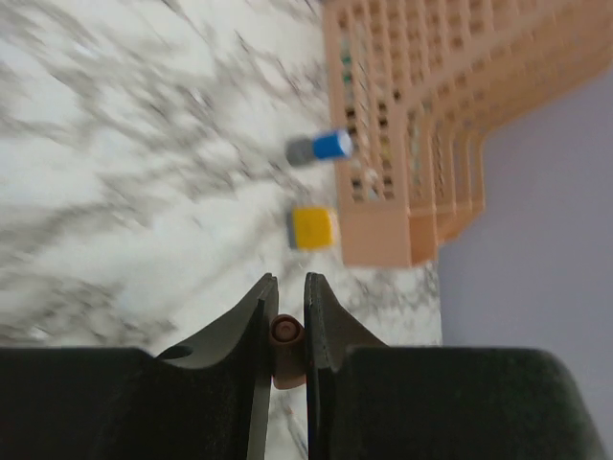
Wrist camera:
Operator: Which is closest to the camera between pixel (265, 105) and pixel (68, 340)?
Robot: pixel (68, 340)
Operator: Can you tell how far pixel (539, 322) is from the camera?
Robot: 65.1 cm
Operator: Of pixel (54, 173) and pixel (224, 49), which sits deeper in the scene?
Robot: pixel (224, 49)
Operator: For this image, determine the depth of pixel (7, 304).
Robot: 20.6 cm
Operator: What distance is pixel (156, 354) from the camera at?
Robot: 27.4 cm
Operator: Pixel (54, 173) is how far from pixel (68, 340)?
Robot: 10.2 cm
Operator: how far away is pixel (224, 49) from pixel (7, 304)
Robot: 25.5 cm
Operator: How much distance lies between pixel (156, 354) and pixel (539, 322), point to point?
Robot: 64.1 cm
